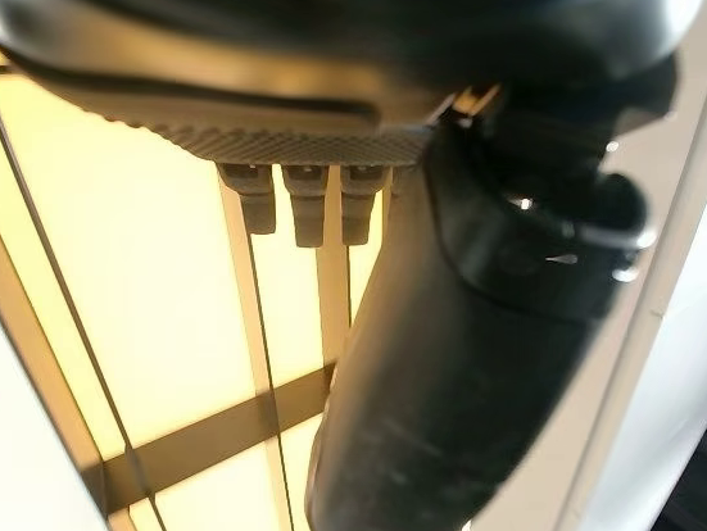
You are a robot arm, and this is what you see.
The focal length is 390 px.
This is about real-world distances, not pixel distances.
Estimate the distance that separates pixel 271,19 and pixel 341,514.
3.8 inches
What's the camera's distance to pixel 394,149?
3.2 inches
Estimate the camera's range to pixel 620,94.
2.0 inches
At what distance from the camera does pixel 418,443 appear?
2.8 inches
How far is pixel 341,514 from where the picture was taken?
3.5 inches
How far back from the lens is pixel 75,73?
2.4 inches
